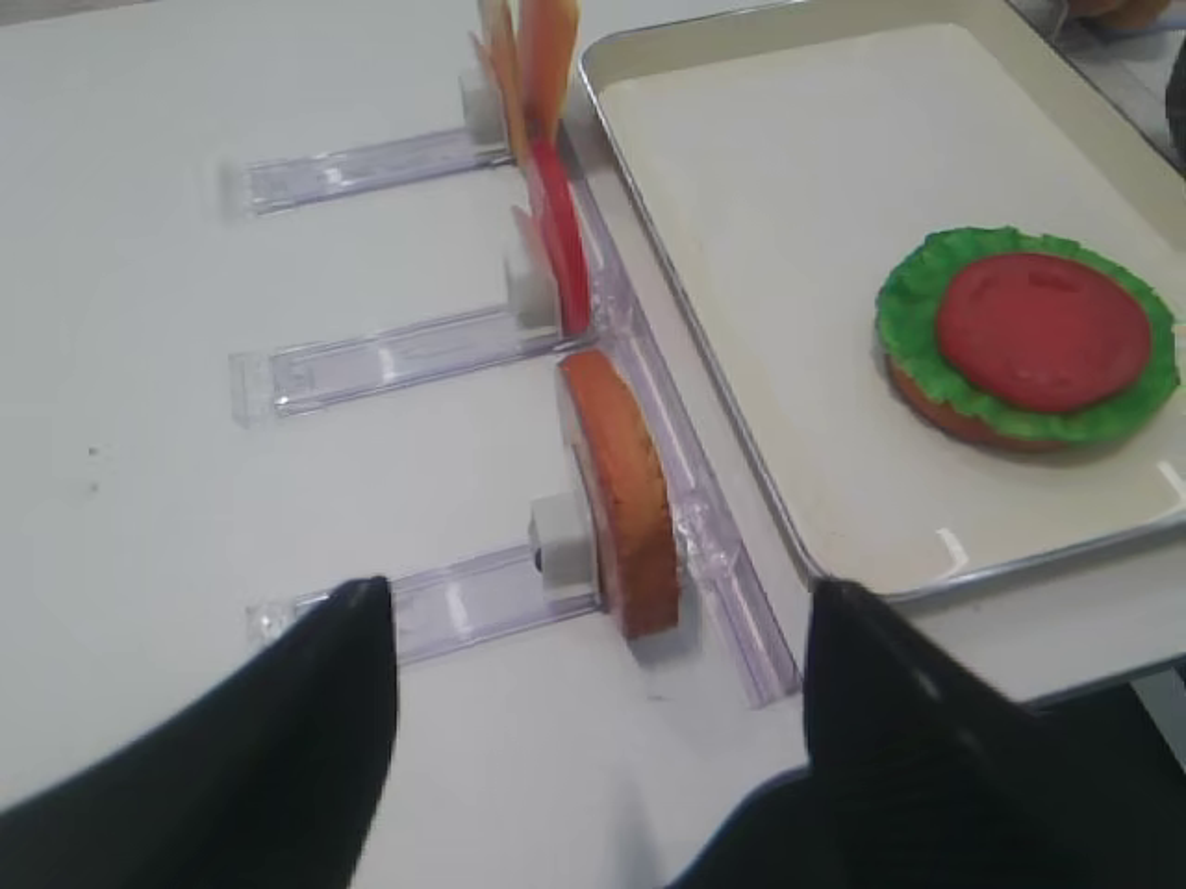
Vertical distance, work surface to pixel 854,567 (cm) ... 0.0
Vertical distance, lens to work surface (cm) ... 31.7
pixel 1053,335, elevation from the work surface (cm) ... 3.0
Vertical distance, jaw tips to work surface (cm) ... 20.2
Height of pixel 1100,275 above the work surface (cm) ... 2.8
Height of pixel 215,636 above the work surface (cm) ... 0.0
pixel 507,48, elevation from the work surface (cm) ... 7.2
